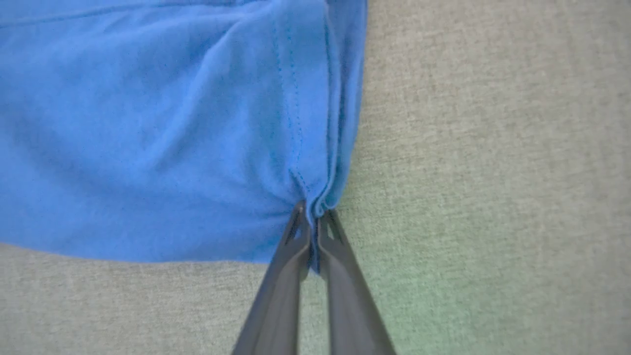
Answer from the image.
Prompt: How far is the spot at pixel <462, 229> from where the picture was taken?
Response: About 3.7 inches

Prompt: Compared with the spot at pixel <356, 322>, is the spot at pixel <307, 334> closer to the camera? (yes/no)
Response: No

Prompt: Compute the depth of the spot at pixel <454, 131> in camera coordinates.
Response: About 3.7 inches

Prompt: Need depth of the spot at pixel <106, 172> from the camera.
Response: About 3.9 inches

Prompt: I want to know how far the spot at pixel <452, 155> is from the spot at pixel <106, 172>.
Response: About 5.6 inches

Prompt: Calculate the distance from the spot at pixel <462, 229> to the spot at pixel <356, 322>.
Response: About 2.5 inches

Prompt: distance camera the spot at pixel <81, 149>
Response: About 4.0 inches

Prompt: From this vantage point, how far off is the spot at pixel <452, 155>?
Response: About 3.7 inches

